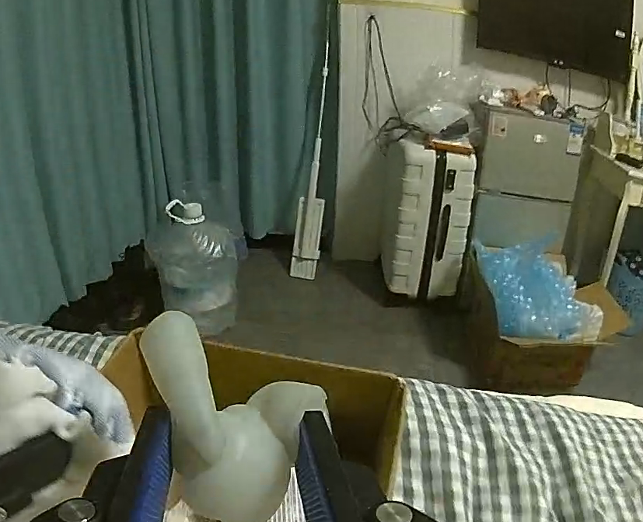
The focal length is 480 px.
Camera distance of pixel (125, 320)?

1.59 metres

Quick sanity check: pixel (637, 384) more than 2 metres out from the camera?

nope

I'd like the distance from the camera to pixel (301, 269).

2.05 metres

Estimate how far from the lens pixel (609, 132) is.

1.66 metres

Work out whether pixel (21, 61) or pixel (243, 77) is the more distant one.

pixel (243, 77)

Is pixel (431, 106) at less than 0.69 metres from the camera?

nope

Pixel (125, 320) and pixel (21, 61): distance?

0.97 metres

